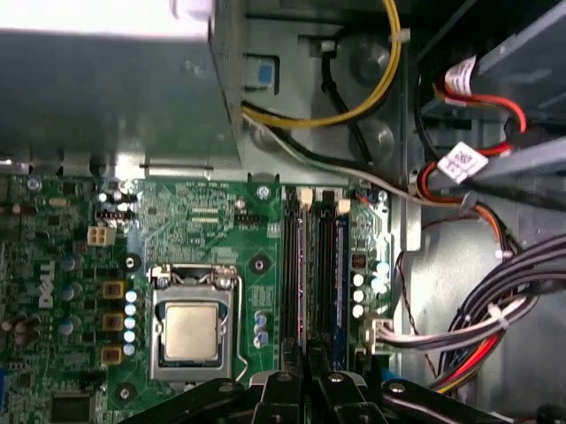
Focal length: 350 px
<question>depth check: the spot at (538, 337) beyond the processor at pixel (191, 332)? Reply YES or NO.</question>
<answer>YES.</answer>
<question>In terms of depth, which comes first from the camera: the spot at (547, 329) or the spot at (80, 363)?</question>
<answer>The spot at (80, 363).</answer>
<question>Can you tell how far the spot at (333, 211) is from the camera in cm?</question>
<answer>20.0 cm.</answer>
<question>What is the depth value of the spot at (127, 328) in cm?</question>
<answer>19.9 cm.</answer>
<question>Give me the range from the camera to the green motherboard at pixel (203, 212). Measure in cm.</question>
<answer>20.9 cm.</answer>
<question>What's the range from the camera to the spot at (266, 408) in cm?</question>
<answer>8.5 cm.</answer>
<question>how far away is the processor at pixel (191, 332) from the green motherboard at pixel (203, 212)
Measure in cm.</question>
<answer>6.9 cm.</answer>
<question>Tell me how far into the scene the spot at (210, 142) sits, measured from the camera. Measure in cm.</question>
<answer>15.5 cm.</answer>
